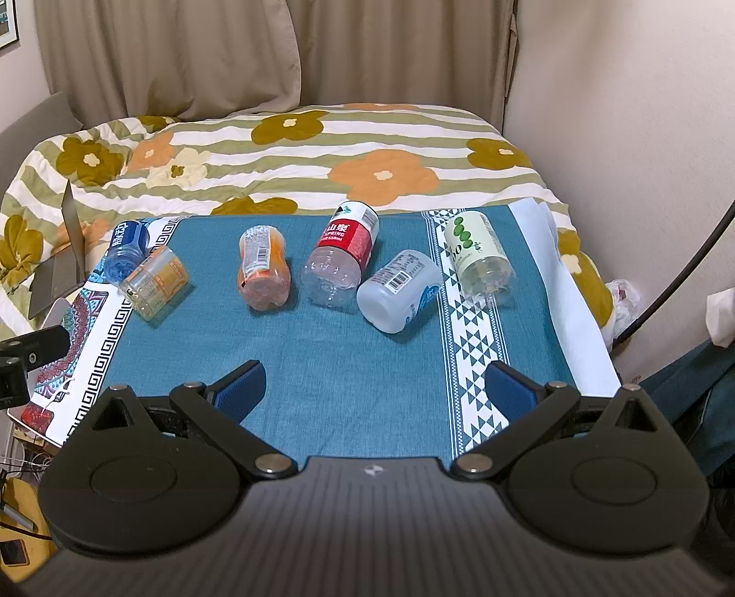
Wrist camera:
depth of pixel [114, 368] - 12.3 inches
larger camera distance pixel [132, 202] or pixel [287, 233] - pixel [132, 202]
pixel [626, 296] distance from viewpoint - 27.3 inches
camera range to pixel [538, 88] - 39.6 inches
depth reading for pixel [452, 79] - 51.2 inches
